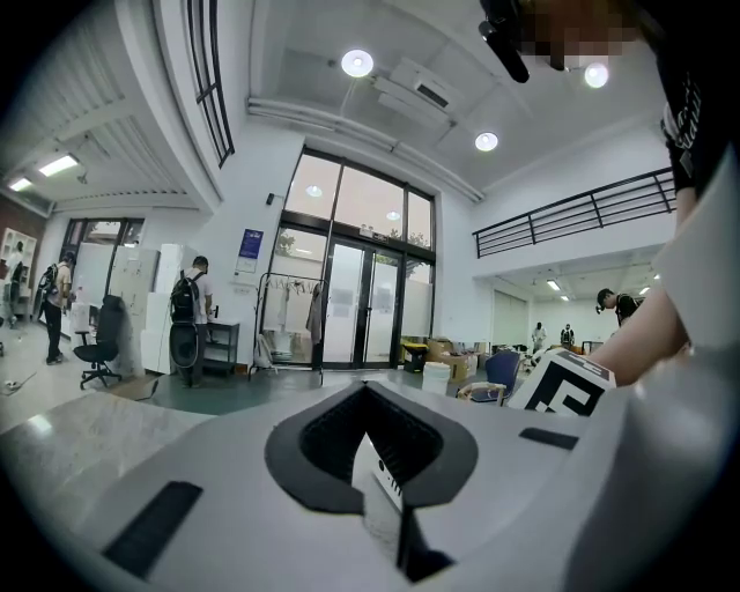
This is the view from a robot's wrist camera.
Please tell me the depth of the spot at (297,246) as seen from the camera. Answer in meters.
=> Estimated at 2.813 m.
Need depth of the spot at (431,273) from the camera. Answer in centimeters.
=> About 388.8 cm.
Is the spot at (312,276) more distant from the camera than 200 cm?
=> Yes
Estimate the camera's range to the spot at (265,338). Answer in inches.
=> 99.4 in from the camera.
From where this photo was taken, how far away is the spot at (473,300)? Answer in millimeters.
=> 3976 mm.
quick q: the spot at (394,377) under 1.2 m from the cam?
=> No
